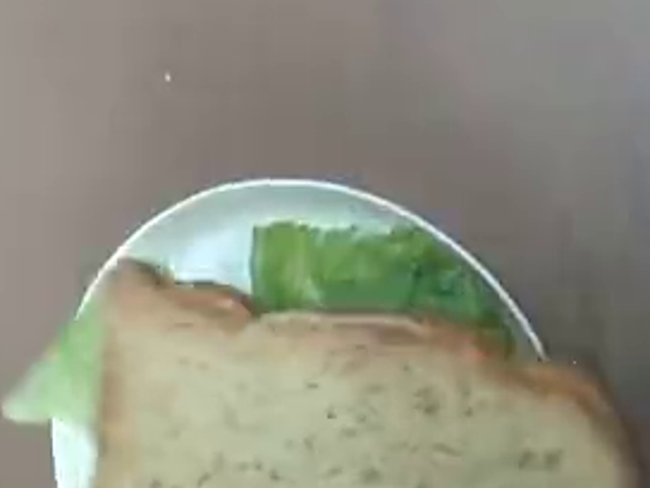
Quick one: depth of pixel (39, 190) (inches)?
13.8 inches
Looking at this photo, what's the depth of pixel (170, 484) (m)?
0.235 meters
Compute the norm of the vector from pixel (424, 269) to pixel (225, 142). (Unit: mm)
90 millimeters
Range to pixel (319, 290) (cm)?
27.1 centimeters
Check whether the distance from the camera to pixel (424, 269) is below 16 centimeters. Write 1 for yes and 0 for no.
0
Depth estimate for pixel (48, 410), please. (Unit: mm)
293 millimeters
